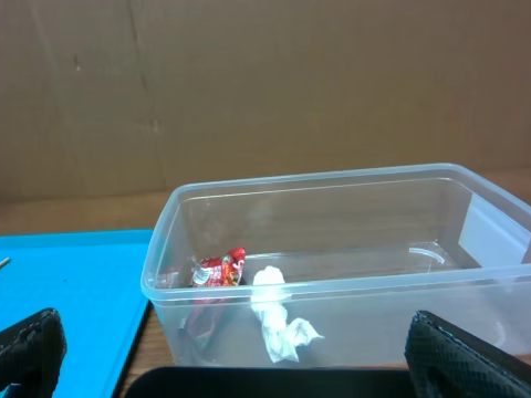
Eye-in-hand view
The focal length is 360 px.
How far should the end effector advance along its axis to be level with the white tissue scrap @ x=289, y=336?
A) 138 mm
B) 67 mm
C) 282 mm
A
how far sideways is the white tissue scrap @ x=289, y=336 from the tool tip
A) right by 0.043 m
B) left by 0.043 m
A
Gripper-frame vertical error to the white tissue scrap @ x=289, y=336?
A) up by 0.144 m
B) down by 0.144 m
B
